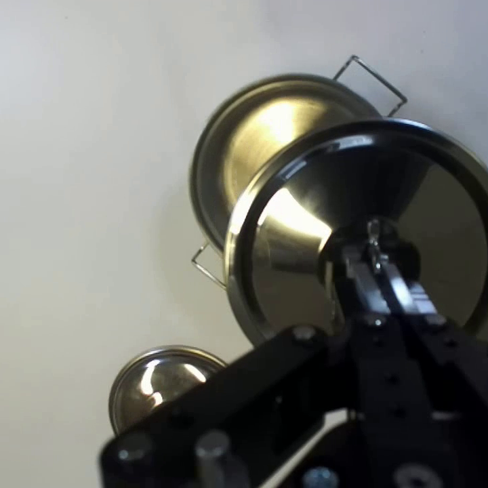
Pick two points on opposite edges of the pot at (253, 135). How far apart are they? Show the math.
Real span ≈ 11.5 cm
Edges: (197, 222), (358, 57)
Span in pixels = √((358 − 197)² + (222 − 57)²) = 231 px
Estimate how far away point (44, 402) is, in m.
0.323
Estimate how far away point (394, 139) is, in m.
0.175
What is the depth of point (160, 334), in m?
0.302
